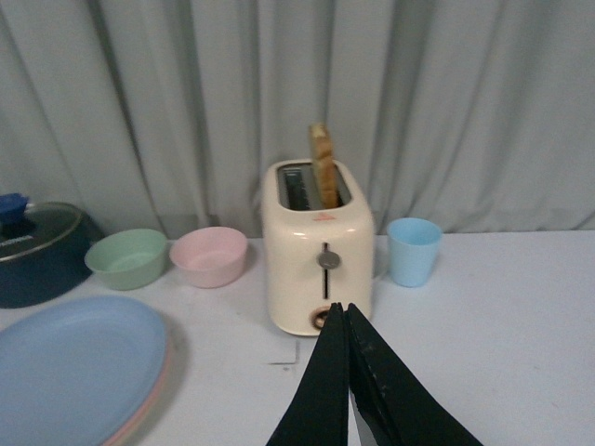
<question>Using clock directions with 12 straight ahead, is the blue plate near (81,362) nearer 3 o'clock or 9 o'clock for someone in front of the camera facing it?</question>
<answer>3 o'clock</answer>
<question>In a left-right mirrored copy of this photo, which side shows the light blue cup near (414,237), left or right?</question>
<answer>left</answer>
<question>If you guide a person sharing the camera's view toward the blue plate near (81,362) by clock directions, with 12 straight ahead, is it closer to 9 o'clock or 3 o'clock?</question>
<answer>9 o'clock</answer>
